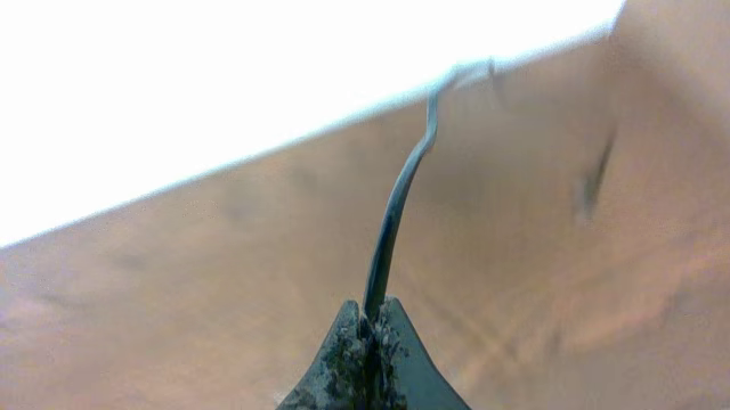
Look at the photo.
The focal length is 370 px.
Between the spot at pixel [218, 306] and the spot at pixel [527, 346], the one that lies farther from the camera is the spot at pixel [218, 306].
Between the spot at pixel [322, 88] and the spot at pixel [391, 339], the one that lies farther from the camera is the spot at pixel [322, 88].
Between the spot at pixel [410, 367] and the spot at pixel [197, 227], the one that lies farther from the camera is the spot at pixel [197, 227].
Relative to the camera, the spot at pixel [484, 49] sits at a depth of 0.476 meters.
